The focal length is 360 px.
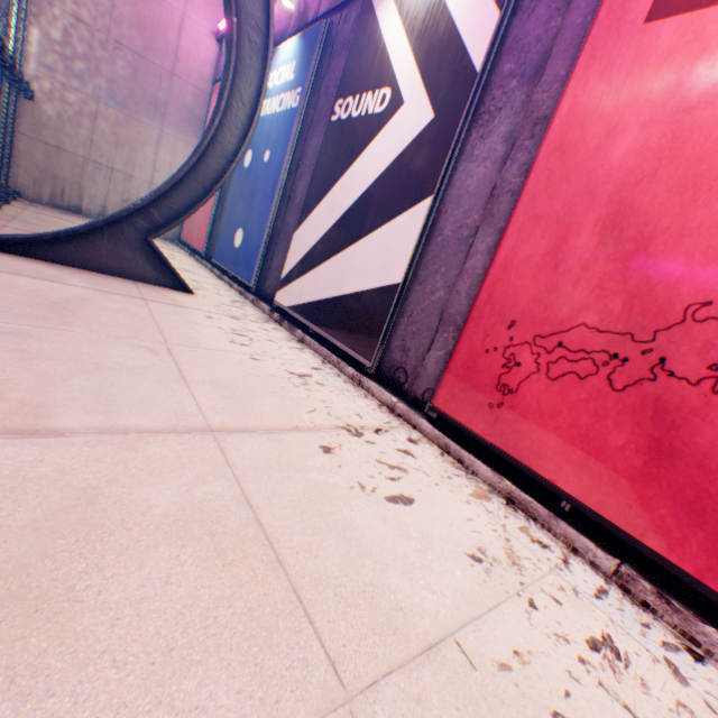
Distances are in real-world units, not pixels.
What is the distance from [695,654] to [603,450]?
101 centimetres

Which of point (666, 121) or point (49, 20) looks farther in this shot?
point (49, 20)

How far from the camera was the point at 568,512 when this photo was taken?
2455 millimetres

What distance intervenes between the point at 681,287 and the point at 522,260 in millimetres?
985

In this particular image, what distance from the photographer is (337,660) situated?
1164 millimetres

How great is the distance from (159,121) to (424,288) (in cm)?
1114

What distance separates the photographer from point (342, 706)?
1048mm

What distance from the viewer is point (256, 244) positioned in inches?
261

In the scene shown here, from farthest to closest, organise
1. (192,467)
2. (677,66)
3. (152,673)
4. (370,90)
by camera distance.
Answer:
(370,90) > (677,66) > (192,467) > (152,673)

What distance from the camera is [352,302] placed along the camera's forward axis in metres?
4.27

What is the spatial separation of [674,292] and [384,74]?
13.4 ft

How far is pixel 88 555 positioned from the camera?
1207 millimetres

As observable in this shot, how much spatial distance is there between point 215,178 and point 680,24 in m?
4.99

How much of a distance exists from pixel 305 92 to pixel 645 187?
220 inches

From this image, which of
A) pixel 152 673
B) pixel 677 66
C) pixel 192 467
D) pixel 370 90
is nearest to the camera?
pixel 152 673

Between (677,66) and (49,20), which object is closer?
(677,66)

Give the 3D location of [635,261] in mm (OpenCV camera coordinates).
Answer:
(1697, -596, 2203)

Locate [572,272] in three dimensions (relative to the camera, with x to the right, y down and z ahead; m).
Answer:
(1.47, -0.60, 2.47)

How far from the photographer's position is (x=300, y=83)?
6.02m

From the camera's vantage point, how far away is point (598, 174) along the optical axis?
7.93ft

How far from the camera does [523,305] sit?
270cm

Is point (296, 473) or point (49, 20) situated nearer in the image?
point (296, 473)

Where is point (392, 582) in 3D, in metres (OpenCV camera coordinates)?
(0.14, 0.96, 1.54)
